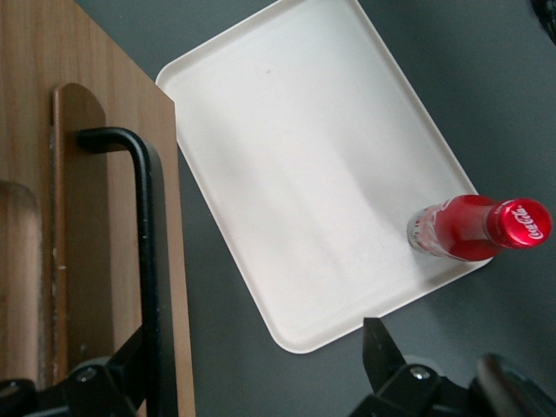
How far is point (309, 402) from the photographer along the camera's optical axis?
0.372 metres

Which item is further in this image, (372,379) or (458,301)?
(458,301)

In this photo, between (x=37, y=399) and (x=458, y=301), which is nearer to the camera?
(x=37, y=399)

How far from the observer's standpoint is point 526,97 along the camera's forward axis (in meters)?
0.369

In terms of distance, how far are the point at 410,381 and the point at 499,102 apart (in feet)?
1.272

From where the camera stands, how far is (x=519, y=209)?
186 millimetres

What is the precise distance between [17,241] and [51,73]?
0.234 ft

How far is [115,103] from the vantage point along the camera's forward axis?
181mm

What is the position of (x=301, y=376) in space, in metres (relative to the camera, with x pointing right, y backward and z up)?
(0.022, -0.375, -0.189)

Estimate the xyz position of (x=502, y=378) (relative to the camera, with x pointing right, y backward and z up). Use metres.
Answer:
(0.061, -0.091, -0.047)

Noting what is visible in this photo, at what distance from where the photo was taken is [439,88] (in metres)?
0.382

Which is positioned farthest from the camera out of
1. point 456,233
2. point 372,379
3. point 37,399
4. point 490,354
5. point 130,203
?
point 490,354

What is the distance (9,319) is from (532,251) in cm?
43.7

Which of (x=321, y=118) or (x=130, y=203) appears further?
(x=321, y=118)

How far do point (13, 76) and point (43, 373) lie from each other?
0.358 ft

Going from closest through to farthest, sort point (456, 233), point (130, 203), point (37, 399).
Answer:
1. point (37, 399)
2. point (130, 203)
3. point (456, 233)

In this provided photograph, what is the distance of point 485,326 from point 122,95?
0.399 m

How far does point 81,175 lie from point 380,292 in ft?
1.048

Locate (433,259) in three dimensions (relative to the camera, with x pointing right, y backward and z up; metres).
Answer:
(0.167, -0.367, -0.056)

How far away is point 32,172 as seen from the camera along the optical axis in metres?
0.125

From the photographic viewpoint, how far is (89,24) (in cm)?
16.8

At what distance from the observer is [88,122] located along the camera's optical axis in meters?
0.153

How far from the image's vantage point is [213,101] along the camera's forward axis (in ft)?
1.365
